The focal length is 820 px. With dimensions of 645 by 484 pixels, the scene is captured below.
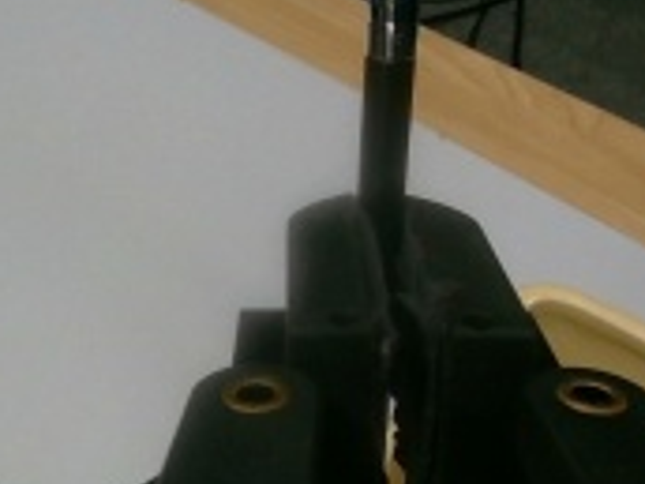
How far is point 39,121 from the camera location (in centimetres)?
42.3

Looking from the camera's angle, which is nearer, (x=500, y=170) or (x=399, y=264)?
(x=399, y=264)

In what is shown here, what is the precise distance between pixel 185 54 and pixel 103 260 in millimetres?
156

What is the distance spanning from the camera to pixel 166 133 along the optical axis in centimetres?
41.7

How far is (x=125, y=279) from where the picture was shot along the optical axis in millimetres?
352

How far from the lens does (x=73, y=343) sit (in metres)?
0.330

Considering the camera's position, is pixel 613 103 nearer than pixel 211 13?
No

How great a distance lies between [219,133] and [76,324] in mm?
131

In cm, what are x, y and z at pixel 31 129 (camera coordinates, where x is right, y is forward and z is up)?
(-15.2, 41.9, 5.9)

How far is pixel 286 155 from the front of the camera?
1.329 feet

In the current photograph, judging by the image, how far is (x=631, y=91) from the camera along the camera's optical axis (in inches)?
57.88

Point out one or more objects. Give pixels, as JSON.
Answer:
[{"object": "stick", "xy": [384, 28]}]

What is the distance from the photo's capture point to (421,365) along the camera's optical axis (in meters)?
0.083

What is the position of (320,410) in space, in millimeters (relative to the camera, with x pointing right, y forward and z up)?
(0, 74, -15)

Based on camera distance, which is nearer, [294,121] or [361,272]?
[361,272]

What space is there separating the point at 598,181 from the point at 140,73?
0.253 meters

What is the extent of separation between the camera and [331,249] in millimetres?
97

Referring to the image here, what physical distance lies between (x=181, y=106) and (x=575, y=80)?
47.47 inches
